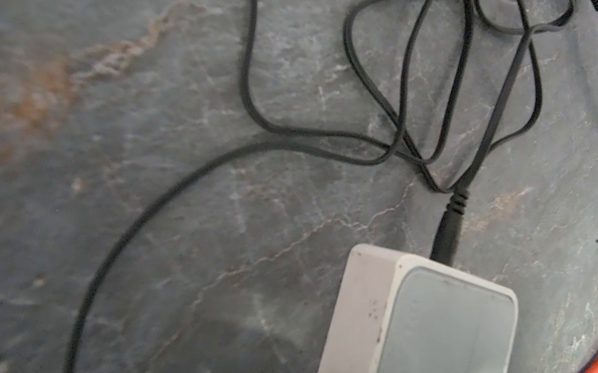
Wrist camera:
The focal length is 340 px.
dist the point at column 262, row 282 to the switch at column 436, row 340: 51 mm.
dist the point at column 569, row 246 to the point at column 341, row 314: 167 mm.
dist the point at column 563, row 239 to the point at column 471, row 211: 91 mm.
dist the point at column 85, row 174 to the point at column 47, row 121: 11 mm.
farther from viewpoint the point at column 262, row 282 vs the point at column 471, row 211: The point at column 471, row 211.
